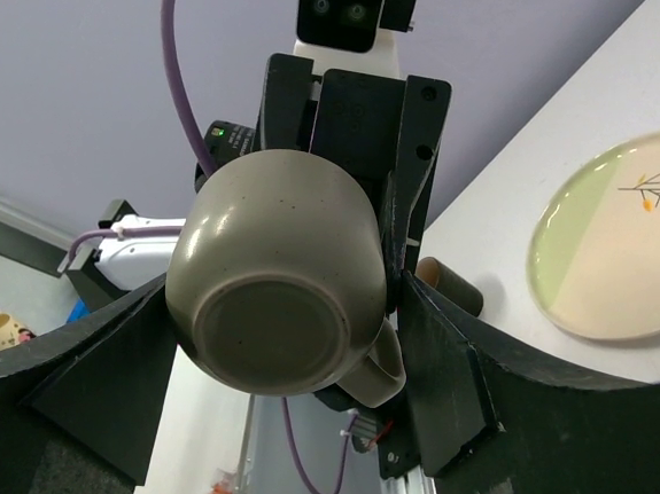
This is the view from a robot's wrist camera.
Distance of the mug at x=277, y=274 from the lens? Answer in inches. 4.3 in
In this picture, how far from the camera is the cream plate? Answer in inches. 17.0 in
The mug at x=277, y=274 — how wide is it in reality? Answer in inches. 2.3 in
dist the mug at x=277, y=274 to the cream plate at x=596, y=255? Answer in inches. 17.0 in
